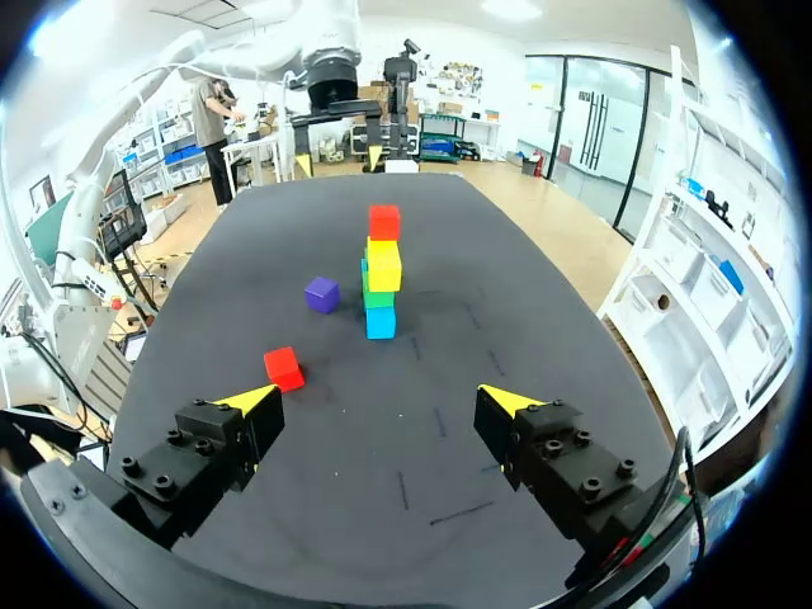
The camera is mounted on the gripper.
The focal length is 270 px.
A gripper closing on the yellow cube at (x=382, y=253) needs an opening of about 1.2 in.
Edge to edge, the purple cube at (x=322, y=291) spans 1.6 in.
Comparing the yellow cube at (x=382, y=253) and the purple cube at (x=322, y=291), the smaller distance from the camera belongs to the yellow cube.
